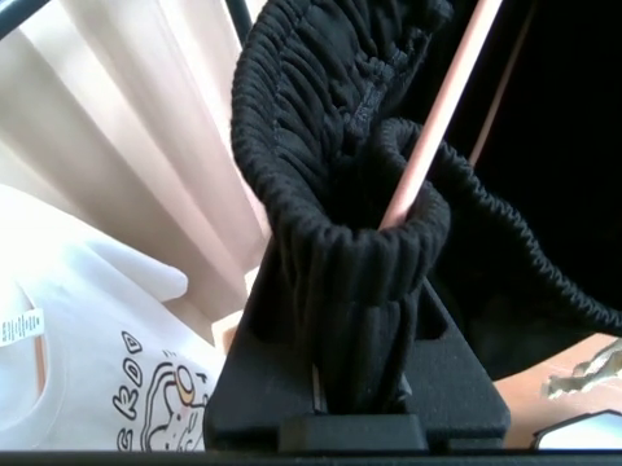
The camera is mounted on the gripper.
direct distance the point at (139, 325)–the point at (138, 434) (millimetres) ... 128
the point at (60, 386) to the point at (62, 439) straight line (millimetres) ... 43
viewer distance to the point at (145, 431) (millimetres) ... 456
camera depth of the point at (68, 378) (millimetres) ... 371
the point at (139, 325) camera distance (millimetres) ... 517
the point at (62, 439) or the point at (178, 347) in front ... point at (62, 439)
